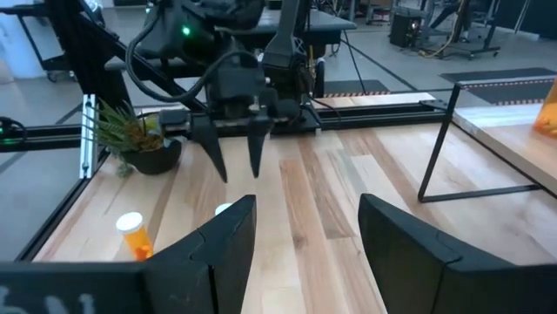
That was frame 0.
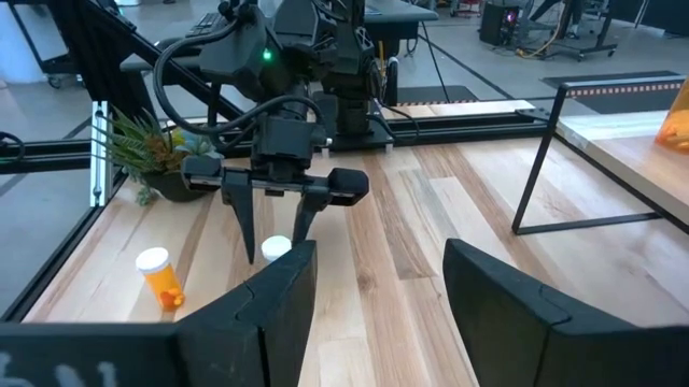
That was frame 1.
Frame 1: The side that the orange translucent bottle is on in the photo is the right.
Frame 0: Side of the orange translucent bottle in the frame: right.
